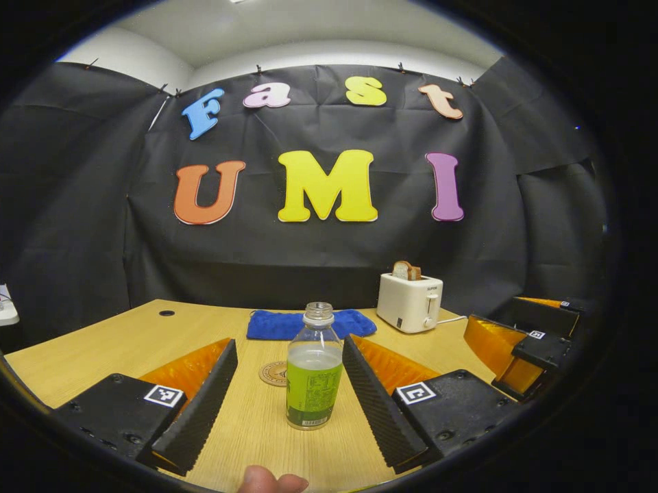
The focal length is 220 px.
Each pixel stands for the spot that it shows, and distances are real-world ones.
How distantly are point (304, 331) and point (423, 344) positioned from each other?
390mm

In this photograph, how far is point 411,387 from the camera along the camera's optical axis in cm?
7.2

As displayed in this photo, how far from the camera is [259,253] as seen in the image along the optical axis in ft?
2.189

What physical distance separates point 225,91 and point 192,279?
1.070 meters

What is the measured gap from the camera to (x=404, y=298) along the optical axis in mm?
508

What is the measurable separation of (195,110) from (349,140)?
31.37 inches

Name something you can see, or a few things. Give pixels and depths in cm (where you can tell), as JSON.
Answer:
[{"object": "uncapped clear water bottle", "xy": [314, 370]}, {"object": "round coaster", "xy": [273, 374], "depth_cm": 29.5}, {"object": "white toaster", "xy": [409, 303], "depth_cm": 49.1}, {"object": "blue cloth", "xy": [277, 325], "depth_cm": 48.7}, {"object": "wooden table", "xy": [124, 342], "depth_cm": 25.8}]

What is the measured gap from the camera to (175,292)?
0.645m

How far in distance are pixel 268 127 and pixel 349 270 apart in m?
0.694

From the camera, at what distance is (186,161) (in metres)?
0.699

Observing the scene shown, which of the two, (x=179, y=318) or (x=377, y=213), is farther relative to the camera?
(x=377, y=213)

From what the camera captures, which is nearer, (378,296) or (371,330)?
(371,330)

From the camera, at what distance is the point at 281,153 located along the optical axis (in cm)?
71.4

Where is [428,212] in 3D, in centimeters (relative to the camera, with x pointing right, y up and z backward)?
(36.3, 13.6, -72.4)

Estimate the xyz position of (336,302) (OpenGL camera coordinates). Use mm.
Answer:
(31, -211, -705)

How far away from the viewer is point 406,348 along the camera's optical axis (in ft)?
1.361

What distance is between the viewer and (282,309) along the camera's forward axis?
26.83 inches

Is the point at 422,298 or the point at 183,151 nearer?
the point at 422,298
